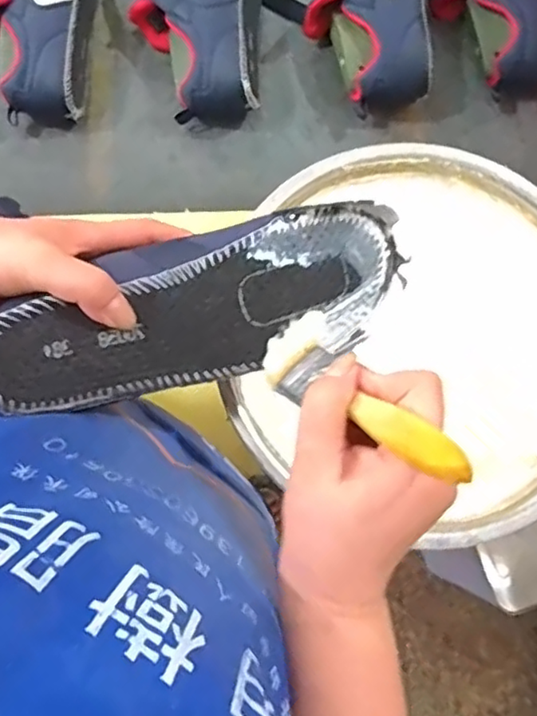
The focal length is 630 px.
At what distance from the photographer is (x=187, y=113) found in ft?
2.281

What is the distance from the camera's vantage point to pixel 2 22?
2.172ft

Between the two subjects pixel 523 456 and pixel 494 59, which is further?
pixel 494 59

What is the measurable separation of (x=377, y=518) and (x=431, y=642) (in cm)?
119.8

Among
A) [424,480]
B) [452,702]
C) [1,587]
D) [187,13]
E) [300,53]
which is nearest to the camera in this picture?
[1,587]

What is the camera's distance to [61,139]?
0.699m

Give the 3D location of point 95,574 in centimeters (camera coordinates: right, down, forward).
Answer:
(-6.2, 7.7, 22.6)

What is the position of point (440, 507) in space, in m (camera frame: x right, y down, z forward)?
(0.081, 0.070, 0.309)

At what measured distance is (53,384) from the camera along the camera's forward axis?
1.105ft

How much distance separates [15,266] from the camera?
12.34 inches

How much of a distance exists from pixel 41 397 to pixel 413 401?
7.61 inches

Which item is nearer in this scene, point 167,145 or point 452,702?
point 167,145

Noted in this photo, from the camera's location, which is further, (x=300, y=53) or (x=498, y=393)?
(x=300, y=53)

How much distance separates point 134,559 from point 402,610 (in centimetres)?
123.9

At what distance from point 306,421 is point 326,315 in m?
0.096

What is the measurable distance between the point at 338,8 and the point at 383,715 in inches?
26.37

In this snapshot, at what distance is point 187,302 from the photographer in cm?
35.4

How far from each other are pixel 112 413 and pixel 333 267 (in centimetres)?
16.1

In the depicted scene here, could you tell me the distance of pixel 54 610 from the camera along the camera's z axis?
20.3 centimetres

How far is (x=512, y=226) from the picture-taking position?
586 mm

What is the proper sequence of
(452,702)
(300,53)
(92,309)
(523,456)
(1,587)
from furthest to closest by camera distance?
(452,702) → (300,53) → (523,456) → (92,309) → (1,587)

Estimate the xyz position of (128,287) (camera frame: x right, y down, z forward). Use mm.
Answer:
(-78, -39, 344)

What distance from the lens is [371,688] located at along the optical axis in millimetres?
301
